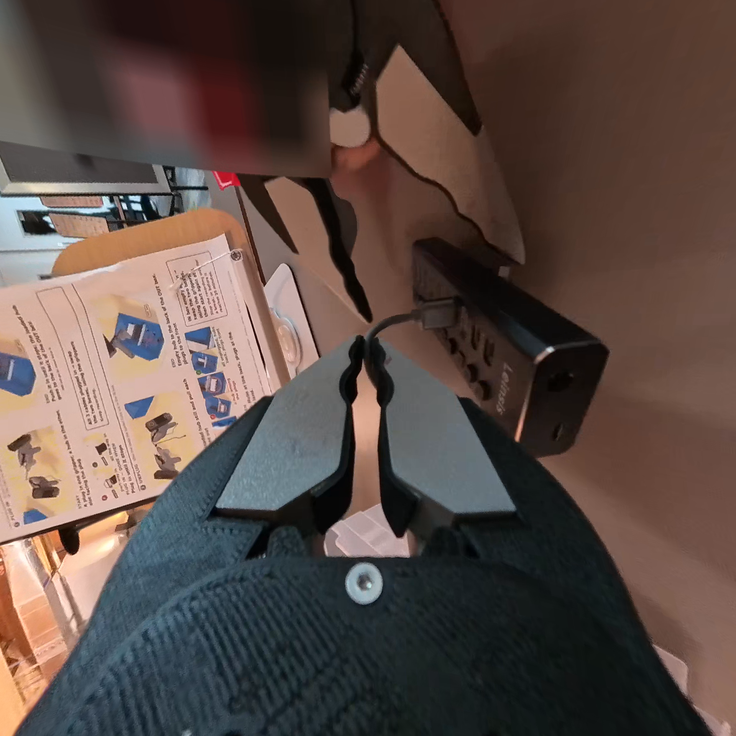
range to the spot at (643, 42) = 136 millimeters
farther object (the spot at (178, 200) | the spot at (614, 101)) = The spot at (178, 200)
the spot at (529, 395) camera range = 102 millimeters
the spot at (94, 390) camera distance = 372 millimeters
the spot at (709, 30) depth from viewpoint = 122 millimeters
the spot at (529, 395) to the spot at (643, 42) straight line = 171 millimeters
